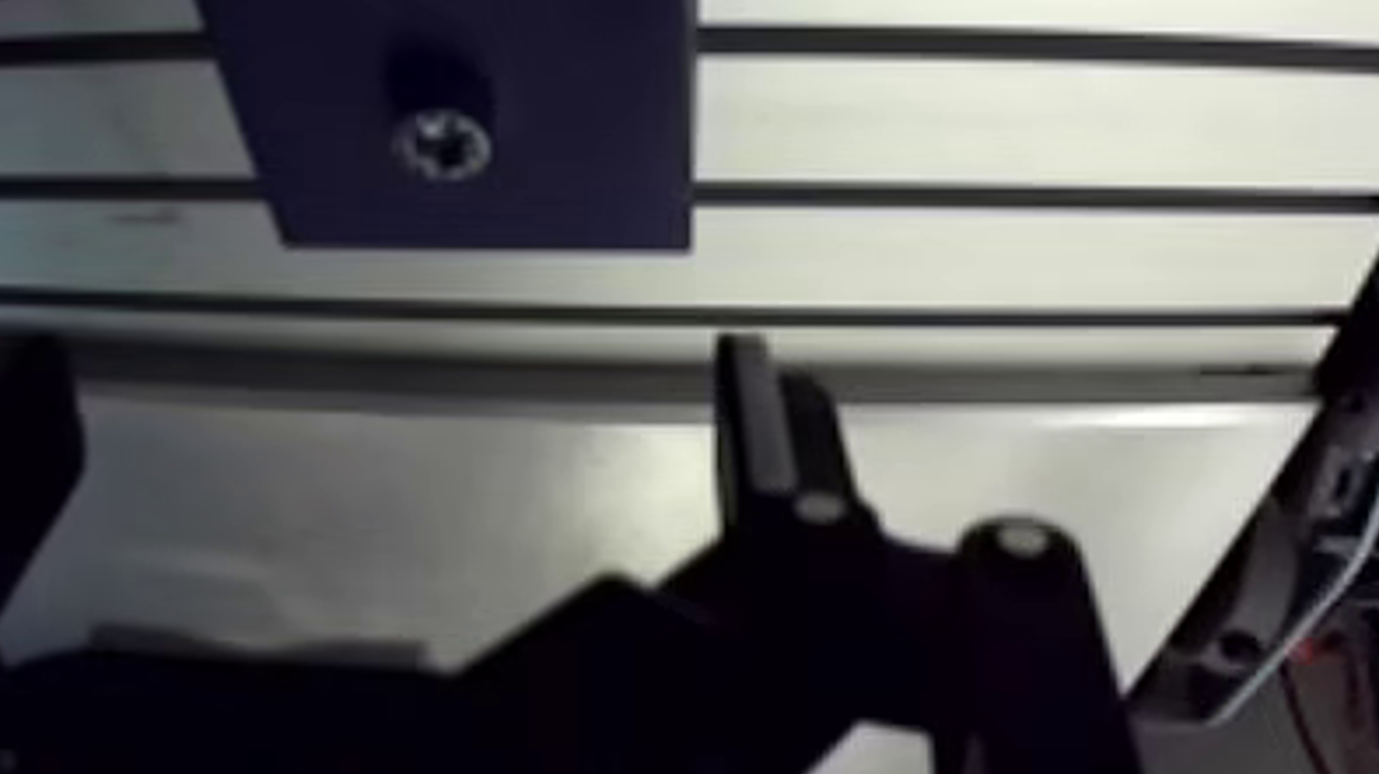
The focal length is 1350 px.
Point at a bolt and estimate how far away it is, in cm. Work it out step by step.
Position in the image: (439, 134)
Edges: (393, 145), (491, 145)
Span in pixels = 491 − 393 = 98 px
Real span ≈ 1.5 cm
Distance = focal length × real span / span in pixels = 1350 × 1.5 / 98 = 20.7 cm
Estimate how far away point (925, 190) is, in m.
0.328
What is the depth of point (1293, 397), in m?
0.366
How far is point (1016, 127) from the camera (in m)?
0.302
